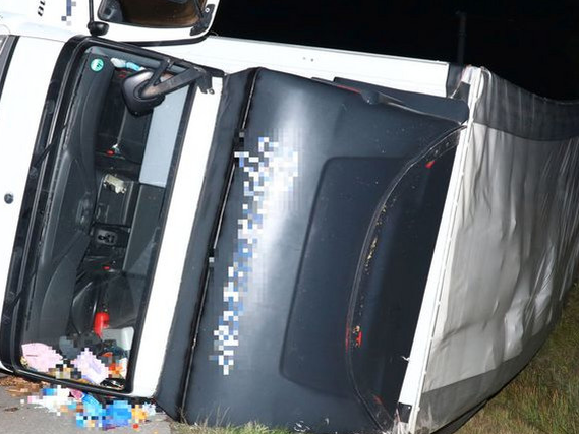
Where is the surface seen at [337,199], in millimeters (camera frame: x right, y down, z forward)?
(220, -81, 5002)

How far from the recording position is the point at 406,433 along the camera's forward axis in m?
5.21

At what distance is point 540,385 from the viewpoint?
33.7 feet

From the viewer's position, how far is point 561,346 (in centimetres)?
1090

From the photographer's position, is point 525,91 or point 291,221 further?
point 525,91

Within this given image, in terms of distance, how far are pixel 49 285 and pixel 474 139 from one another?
2.33m

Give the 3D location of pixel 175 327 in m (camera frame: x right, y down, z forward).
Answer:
(-0.55, 0.53, 5.12)

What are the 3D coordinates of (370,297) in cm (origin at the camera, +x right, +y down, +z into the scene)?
(37, 37, 503)

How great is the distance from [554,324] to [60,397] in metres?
3.72

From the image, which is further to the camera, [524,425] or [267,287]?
[524,425]

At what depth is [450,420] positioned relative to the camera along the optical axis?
5.70 meters

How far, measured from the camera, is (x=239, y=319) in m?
4.99

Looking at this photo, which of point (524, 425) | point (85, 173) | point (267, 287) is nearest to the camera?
point (267, 287)

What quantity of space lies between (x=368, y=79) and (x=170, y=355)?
1751mm

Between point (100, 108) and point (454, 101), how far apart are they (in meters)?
2.13

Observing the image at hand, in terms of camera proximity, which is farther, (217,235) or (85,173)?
(85,173)

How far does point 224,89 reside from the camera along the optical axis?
5204 mm

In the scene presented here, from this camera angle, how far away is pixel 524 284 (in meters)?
6.49

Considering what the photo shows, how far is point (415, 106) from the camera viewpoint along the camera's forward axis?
16.8ft

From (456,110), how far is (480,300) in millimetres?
1107

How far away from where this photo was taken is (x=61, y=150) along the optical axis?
5.31 meters

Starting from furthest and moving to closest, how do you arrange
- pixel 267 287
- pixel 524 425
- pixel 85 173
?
pixel 524 425
pixel 85 173
pixel 267 287

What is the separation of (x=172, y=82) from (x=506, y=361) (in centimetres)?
269
